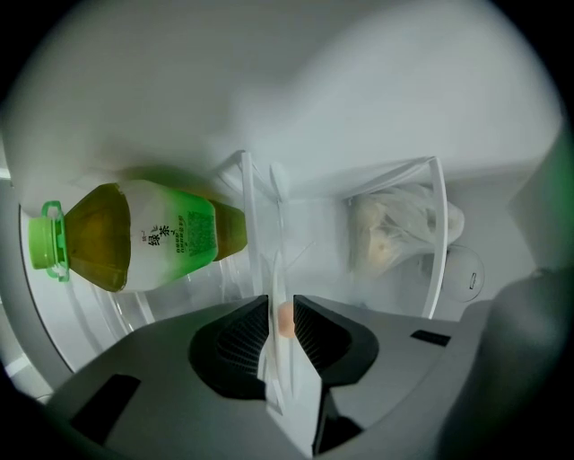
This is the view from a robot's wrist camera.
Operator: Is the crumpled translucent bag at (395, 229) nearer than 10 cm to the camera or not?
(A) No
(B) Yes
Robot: A
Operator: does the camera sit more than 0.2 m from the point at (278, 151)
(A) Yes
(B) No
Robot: B
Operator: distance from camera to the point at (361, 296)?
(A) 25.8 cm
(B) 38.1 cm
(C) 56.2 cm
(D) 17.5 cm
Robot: B
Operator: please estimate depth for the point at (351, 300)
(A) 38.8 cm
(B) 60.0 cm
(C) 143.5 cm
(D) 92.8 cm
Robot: A
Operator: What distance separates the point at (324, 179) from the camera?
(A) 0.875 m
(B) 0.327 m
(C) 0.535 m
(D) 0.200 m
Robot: D
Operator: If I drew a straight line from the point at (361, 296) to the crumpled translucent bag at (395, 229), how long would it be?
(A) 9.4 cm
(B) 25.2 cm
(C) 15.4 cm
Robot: B
